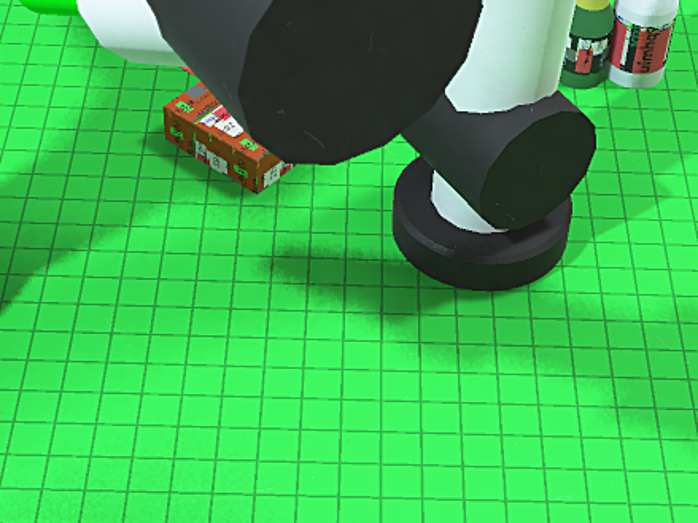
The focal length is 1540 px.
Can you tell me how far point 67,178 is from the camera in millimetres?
1153

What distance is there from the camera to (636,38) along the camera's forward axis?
121.6 centimetres

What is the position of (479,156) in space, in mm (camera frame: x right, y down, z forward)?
(85, -68, 997)

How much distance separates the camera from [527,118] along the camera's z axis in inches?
38.92

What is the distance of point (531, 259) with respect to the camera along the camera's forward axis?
3.501 ft

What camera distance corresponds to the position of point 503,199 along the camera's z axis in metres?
1.02

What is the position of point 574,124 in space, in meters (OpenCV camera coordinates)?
(0.150, -0.091, 1.012)

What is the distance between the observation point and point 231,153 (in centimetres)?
113.8

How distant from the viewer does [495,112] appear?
1.00 m

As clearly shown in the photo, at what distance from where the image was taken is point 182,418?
1.00 meters

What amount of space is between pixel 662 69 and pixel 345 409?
17.21 inches

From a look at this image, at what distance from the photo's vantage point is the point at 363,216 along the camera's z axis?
3.719 ft

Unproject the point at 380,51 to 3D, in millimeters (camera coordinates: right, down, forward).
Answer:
(11, -72, 528)
